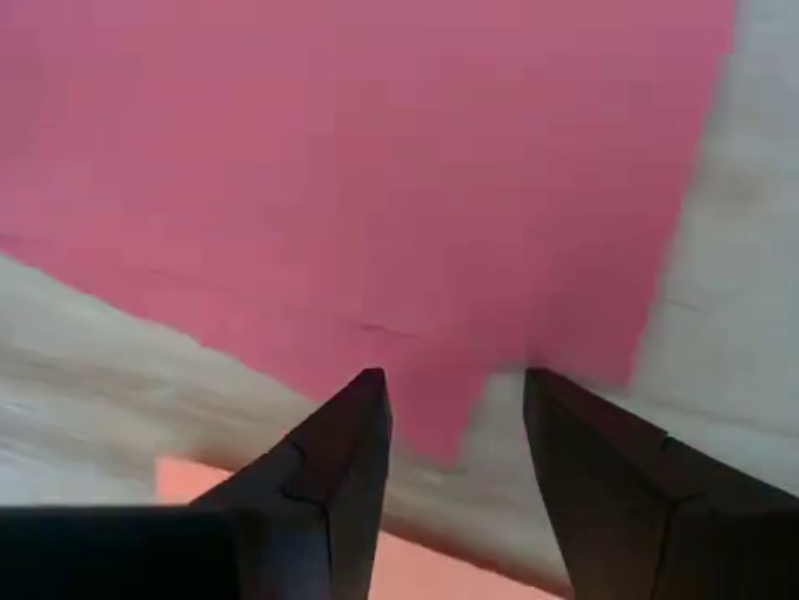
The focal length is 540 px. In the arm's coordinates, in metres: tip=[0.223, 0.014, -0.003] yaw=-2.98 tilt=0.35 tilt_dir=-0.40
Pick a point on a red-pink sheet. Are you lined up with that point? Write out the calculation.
Red-pink sheet: pixel (357, 184)
Spot straight below the gripper: (470, 386)
Gap right in the image ≈ -0.024 m
Gap up in the image ≈ 0.042 m
Image right, in the arm's axes = (cos(yaw), sin(yaw)) = (cos(-2.98), sin(-2.98)) = (-0.987, -0.161)
Image up, in the arm's axes = (-sin(yaw), cos(yaw)) = (0.161, -0.987)
Move = gap right * image right + gap up * image up = -0.024 * (-0.987, -0.161) + 0.042 * (0.161, -0.987) = (0.030, -0.038) m
New position = tip + move = (0.223, 0.014) + (0.030, -0.038) = (0.253, -0.024) m
Length of the move = sqrt(0.030^2 + (-0.038)^2) = 0.048 m
Lined up (within 0.02 m)? 0.048 >= 0.02, so no
